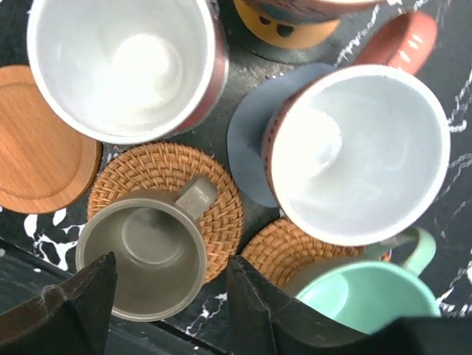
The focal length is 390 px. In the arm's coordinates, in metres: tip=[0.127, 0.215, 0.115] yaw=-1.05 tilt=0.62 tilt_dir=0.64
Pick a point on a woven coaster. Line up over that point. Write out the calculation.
Woven coaster: at (158, 165)
Going straight down, the gripper lands at: (187, 205)
Offset right in the image ≈ -0.017 m
Offset up in the image ≈ 0.026 m
Image right, in the arm's axes = (cos(yaw), sin(yaw)) = (cos(-1.05), sin(-1.05)) = (0.498, -0.867)
Image up, in the arm's axes = (-sin(yaw), cos(yaw)) = (0.867, 0.498)
Move = offset right · image right + offset up · image up = -0.017 · (0.498, -0.867) + 0.026 · (0.867, 0.498) = (0.014, 0.028) m
Target = tip + move = (0.127, 0.215) + (0.014, 0.028) = (0.141, 0.243) m
Distance to move = √(0.014² + 0.028²) = 0.031 m
Lined up before moving (within 0.02 m)? 0.031 ≥ 0.02, so no
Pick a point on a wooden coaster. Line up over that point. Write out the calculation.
Wooden coaster: at (28, 160)
Going straight down, the gripper lands at: (187, 205)
Offset right in the image ≈ -0.098 m
Offset up in the image ≈ 0.028 m
Image right, in the arm's axes = (cos(yaw), sin(yaw)) = (cos(-1.05), sin(-1.05)) = (0.498, -0.867)
Image up, in the arm's axes = (-sin(yaw), cos(yaw)) = (0.867, 0.498)
Move = offset right · image right + offset up · image up = -0.098 · (0.498, -0.867) + 0.028 · (0.867, 0.498) = (-0.025, 0.099) m
Target = tip + move = (0.127, 0.215) + (-0.025, 0.099) = (0.102, 0.314) m
Distance to move = √((-0.025)² + 0.099²) = 0.102 m
Lined up before moving (within 0.02 m)? 0.102 ≥ 0.02, so no
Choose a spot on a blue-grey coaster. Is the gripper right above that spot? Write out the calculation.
Blue-grey coaster: at (262, 100)
Going straight down, the gripper lands at: (187, 205)
Offset right in the image ≈ 0.044 m
Offset up in the image ≈ 0.065 m
Image right, in the arm's axes = (cos(yaw), sin(yaw)) = (cos(-1.05), sin(-1.05)) = (0.498, -0.867)
Image up, in the arm's axes = (-sin(yaw), cos(yaw)) = (0.867, 0.498)
Move = offset right · image right + offset up · image up = 0.044 · (0.498, -0.867) + 0.065 · (0.867, 0.498) = (0.078, -0.006) m
Target = tip + move = (0.127, 0.215) + (0.078, -0.006) = (0.205, 0.209) m
Distance to move = √(0.078² + (-0.006)²) = 0.078 m
Lined up (within 0.02 m)? 0.078 ≥ 0.02, so no
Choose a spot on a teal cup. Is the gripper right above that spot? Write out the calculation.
Teal cup: at (365, 291)
Going straight down, the gripper lands at: (187, 205)
Offset right in the image ≈ 0.111 m
Offset up in the image ≈ -0.049 m
Image right, in the arm's axes = (cos(yaw), sin(yaw)) = (cos(-1.05), sin(-1.05)) = (0.498, -0.867)
Image up, in the arm's axes = (-sin(yaw), cos(yaw)) = (0.867, 0.498)
Move = offset right · image right + offset up · image up = 0.111 · (0.498, -0.867) + (-0.049) · (0.867, 0.498) = (0.013, -0.121) m
Target = tip + move = (0.127, 0.215) + (0.013, -0.121) = (0.140, 0.094) m
Distance to move = √(0.013² + (-0.121)²) = 0.122 m
Lined up (within 0.02 m)? 0.122 ≥ 0.02, so no
